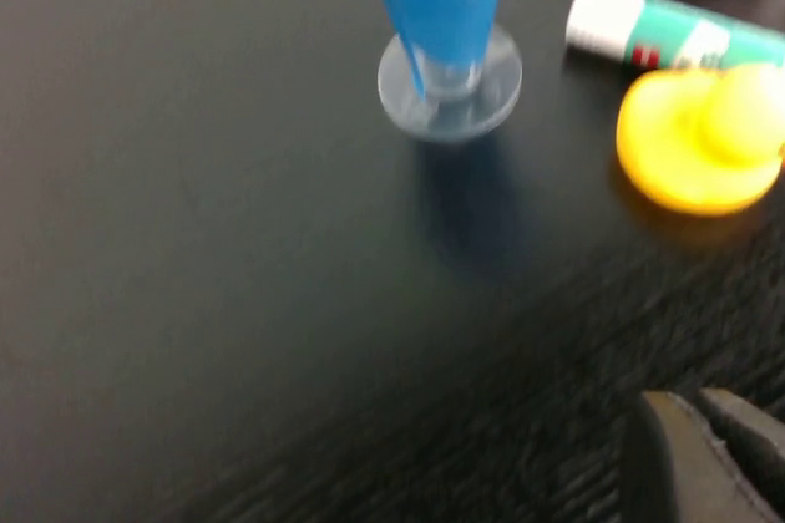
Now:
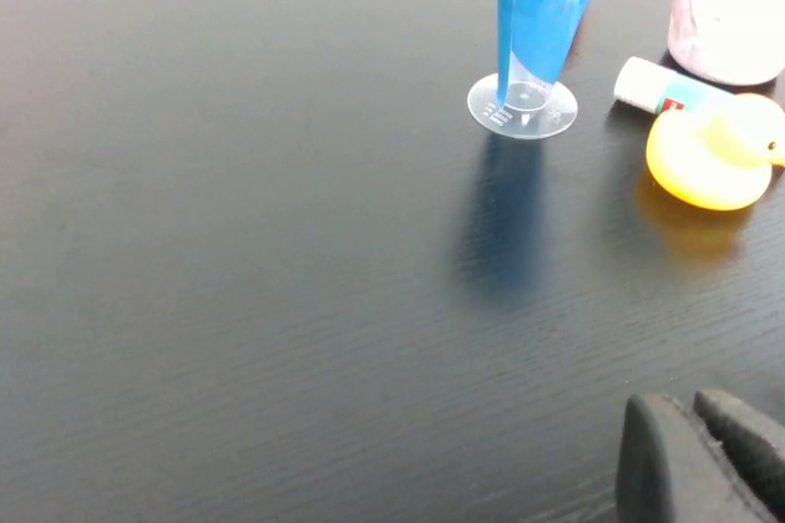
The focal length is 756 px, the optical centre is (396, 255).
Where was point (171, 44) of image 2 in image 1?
out of view
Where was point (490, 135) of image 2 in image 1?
[417, 139]
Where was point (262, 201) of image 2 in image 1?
[156, 326]
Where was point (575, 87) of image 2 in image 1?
[517, 26]
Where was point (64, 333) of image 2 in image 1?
out of view
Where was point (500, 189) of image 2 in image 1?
[440, 233]
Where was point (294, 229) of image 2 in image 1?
[202, 363]
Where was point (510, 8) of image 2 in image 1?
[398, 1]
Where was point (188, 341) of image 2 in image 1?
out of view
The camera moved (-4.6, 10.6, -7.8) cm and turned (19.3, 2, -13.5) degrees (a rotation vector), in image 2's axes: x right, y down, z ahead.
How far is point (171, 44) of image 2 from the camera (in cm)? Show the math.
In image 1: out of view, so can't triangulate
Depth ≈ 39.2 cm
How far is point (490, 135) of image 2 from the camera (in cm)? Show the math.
In image 1: (417, 139)
Lens distortion: small
Corrected for the turn = (417, 139) rotated by (-19.3, -2, 13.5) degrees = (387, 399)
Shift in y = 399 - 135 = 264 px
Pixels from centre = 399 - 255 = 144 px
Depth = (focal length · move down - pixels from centre · move ahead) / shift = (756 · 10.6 - 144 · (-7.8)) / 264 = (8013.6 - (-1123.2)) / 264 = 9136.8 / 264 = 34.6 cm
